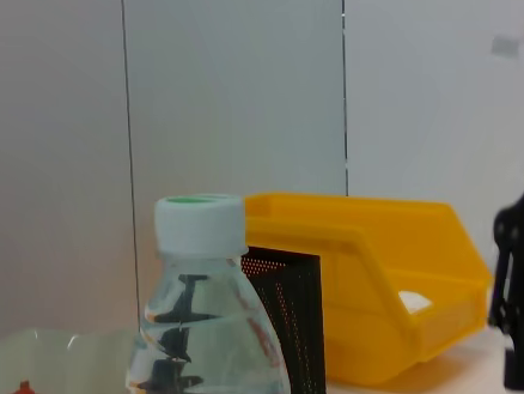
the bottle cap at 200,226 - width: 0.030 m
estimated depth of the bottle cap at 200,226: 0.240 m
